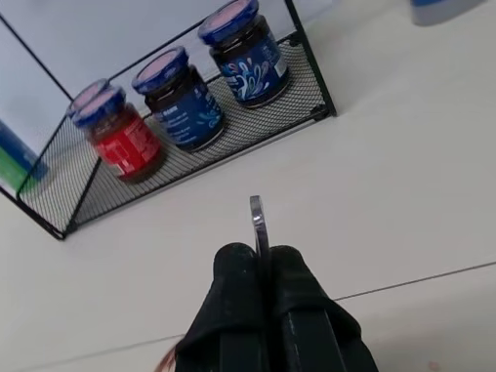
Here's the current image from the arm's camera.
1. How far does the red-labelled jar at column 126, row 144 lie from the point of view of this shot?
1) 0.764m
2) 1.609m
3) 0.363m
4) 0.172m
3
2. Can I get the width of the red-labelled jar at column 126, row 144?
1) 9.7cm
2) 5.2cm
2
